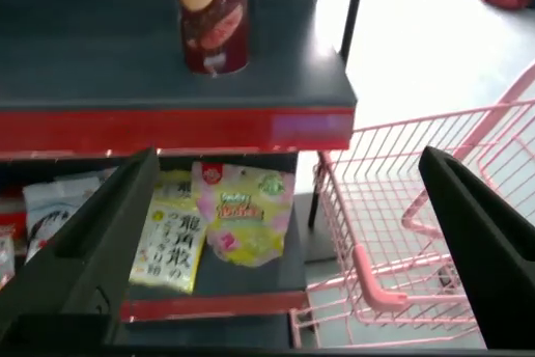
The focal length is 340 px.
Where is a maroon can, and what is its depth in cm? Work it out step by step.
Location: (213, 25)
Edge pixels: (180, 29), (248, 29)
Size in pixels = 248 - 180 = 68 px
Real size ≈ 5.9 cm
Distance from the camera = focal length · real size / size in pixels = 340 · 5.9 / 68 = 29.5 cm
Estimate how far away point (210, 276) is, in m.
0.632
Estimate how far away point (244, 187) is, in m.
0.553
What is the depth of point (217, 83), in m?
0.313
